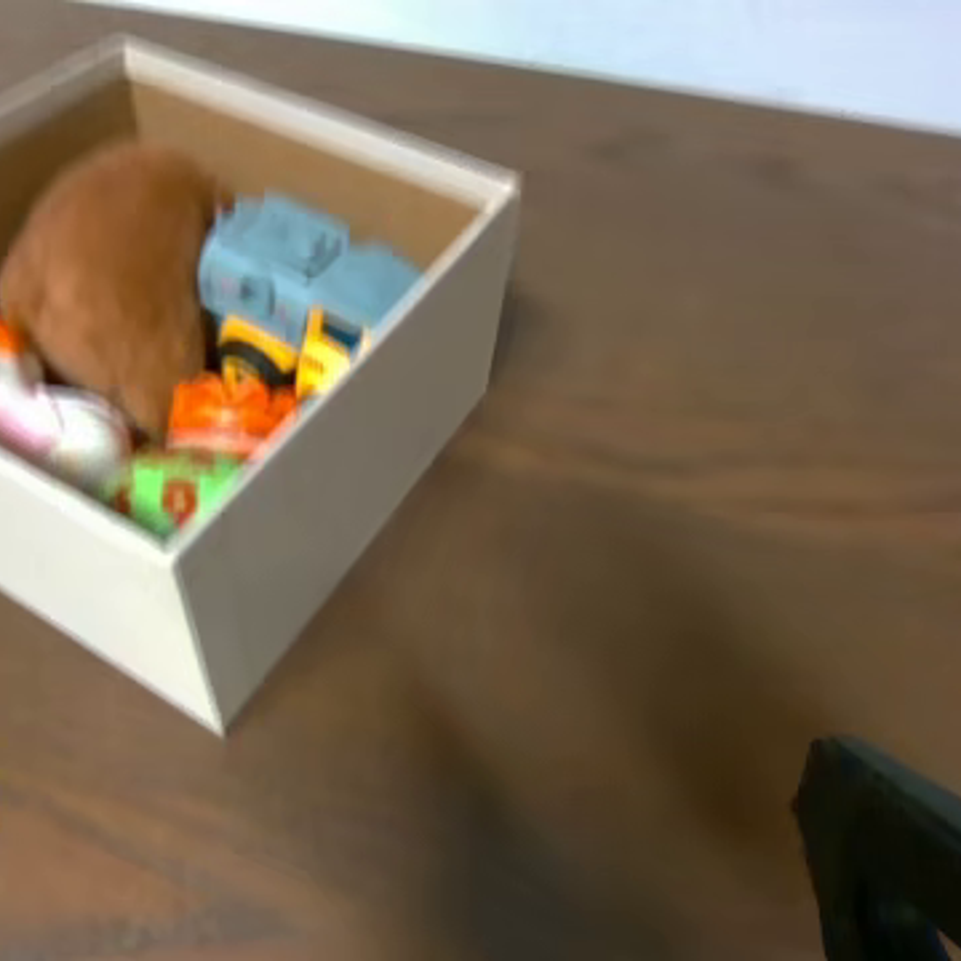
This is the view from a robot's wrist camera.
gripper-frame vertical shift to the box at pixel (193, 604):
Down 4.8 cm.
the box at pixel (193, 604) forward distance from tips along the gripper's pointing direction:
11.2 cm.
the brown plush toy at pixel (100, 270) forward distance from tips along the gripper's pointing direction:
23.3 cm.
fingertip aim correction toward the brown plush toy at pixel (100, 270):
Left 10.1 cm, up 1.1 cm.
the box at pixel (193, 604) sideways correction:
Left 4.8 cm.
